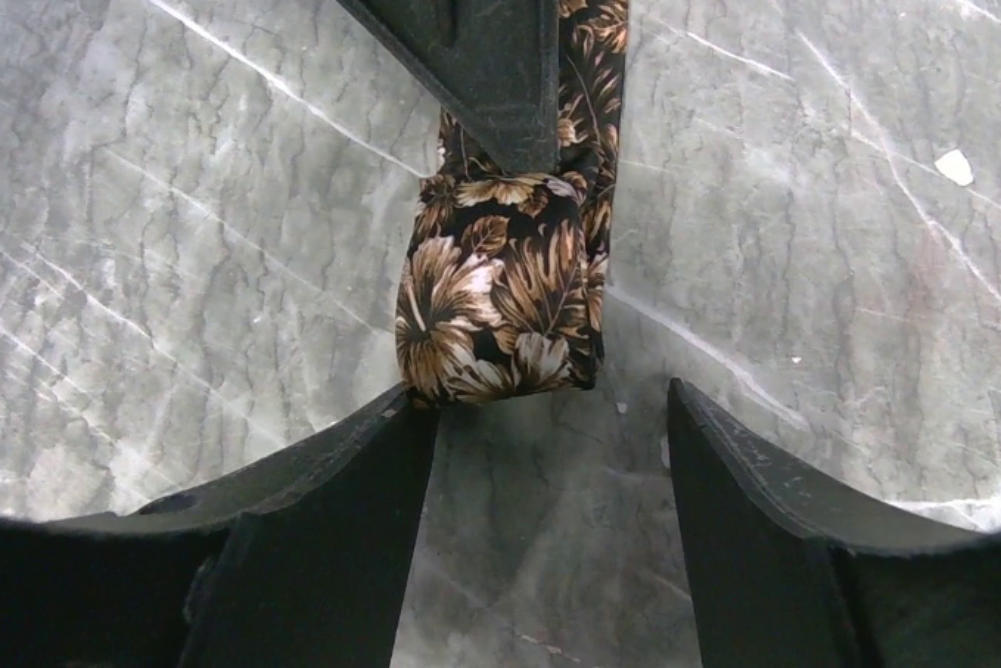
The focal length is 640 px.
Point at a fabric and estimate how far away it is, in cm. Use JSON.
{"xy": [507, 255], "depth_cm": 12.4}
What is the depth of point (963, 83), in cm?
17.3
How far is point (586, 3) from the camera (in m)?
0.159
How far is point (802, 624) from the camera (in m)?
0.061
